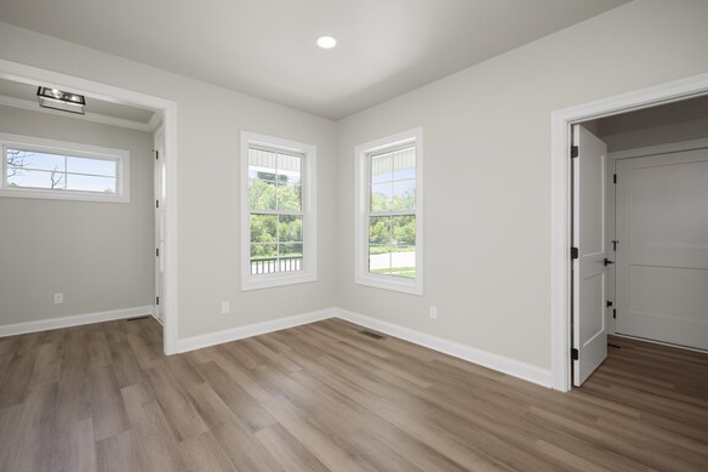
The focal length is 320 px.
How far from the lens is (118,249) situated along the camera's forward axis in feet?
14.6

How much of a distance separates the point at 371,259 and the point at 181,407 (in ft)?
8.94

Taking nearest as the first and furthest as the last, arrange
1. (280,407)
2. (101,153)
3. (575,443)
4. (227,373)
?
(575,443)
(280,407)
(227,373)
(101,153)

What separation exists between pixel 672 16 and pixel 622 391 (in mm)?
2675

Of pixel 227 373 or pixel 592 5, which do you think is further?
pixel 227 373

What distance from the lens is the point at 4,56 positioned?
2.36m

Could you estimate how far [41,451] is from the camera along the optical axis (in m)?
1.76

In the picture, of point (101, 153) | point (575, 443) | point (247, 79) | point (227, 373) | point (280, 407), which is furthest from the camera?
point (101, 153)

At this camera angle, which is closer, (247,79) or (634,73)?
(634,73)

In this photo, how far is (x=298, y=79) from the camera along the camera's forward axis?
11.0ft

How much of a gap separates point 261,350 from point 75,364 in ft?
5.60

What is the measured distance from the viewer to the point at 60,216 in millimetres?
4023

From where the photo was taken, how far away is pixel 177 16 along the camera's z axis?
2320mm

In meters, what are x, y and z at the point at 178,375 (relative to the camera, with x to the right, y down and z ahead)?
(-1.54, 1.22, 2.73)

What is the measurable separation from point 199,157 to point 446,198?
267 centimetres

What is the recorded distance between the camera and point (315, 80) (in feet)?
11.1

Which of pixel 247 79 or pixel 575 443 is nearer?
pixel 575 443

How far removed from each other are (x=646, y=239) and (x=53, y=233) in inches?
289

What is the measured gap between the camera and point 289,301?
4198 mm

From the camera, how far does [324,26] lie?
2461 mm

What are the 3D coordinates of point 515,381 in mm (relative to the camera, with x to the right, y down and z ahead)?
(1351, 1221, 2737)

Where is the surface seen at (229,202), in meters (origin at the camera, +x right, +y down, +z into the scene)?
(-1.44, -0.39, 3.61)

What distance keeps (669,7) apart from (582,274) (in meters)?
1.88
